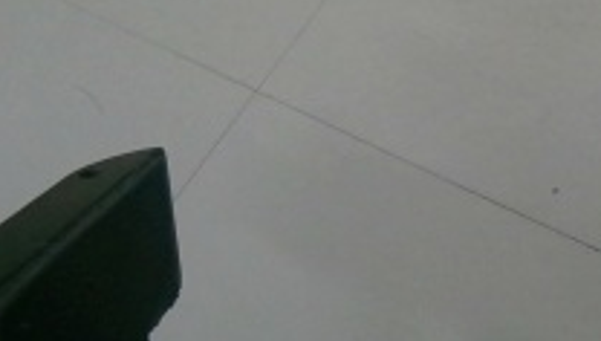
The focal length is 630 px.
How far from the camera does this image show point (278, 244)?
196 mm

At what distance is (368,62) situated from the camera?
0.698ft

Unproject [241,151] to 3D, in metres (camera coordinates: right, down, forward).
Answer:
(-0.018, -0.006, 0.214)

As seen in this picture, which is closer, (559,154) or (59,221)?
(59,221)

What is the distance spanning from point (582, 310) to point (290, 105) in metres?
0.113

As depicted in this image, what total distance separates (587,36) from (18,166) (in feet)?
0.657

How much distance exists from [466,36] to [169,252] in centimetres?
14.4

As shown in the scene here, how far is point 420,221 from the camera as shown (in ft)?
0.602

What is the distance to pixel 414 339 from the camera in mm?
171

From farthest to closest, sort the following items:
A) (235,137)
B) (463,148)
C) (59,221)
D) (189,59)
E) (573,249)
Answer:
1. (189,59)
2. (235,137)
3. (463,148)
4. (573,249)
5. (59,221)

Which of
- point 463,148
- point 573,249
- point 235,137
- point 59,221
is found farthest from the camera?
point 235,137

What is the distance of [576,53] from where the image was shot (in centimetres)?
18.8

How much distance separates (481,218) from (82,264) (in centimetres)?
12.8

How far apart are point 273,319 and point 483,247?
6.4cm

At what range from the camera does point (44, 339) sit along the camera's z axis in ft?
0.225

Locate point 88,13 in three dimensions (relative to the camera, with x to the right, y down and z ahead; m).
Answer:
(-0.082, -0.063, 0.265)

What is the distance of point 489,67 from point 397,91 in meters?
0.031

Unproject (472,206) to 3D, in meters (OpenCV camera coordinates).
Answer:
(0.051, 0.011, 0.180)

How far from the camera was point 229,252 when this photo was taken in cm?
20.0

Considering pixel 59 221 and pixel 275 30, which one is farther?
pixel 275 30

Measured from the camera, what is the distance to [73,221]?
7.5 centimetres

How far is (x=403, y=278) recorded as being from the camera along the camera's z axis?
7.02 inches
